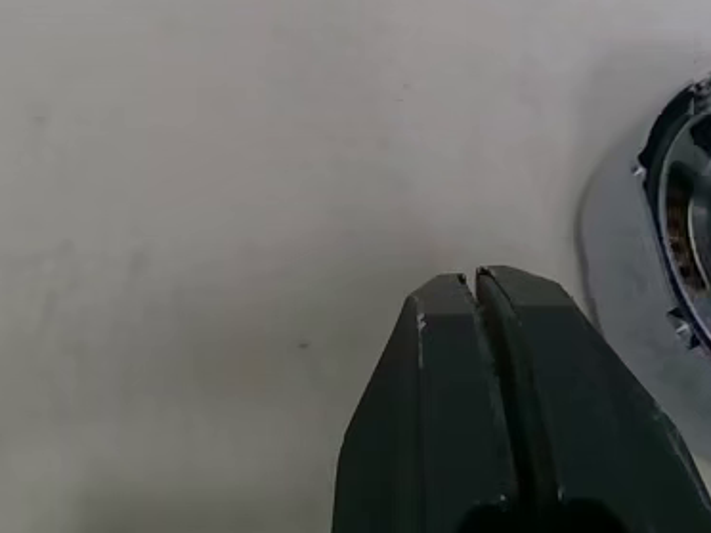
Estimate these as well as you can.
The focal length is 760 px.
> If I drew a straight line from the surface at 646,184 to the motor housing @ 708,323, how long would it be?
~2.8 centimetres
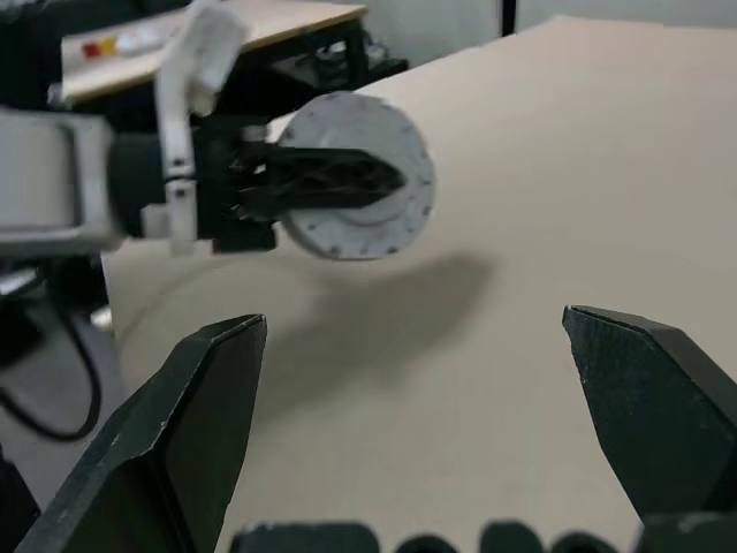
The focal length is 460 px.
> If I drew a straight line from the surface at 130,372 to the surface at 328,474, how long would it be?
~15.3 centimetres
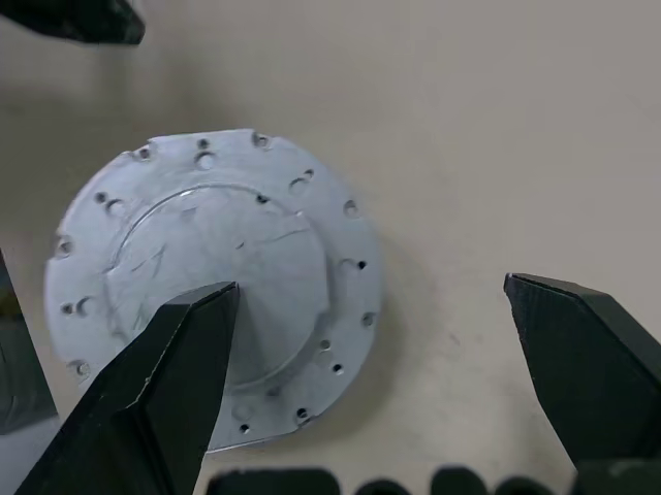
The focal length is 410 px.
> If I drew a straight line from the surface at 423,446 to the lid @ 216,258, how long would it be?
~9.6 centimetres
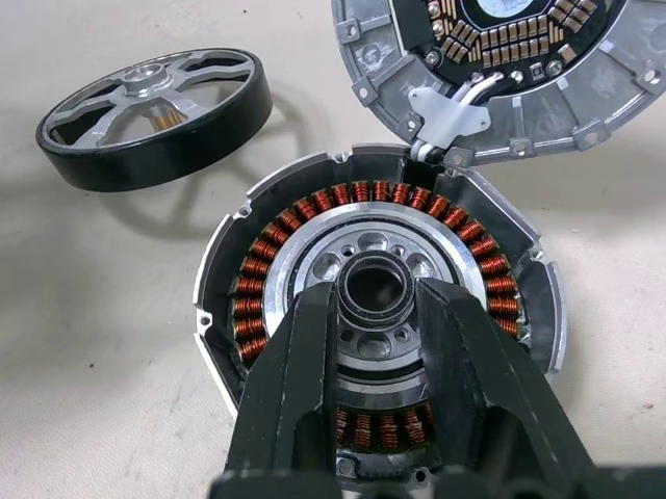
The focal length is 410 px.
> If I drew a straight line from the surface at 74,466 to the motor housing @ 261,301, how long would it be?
~7.1 centimetres
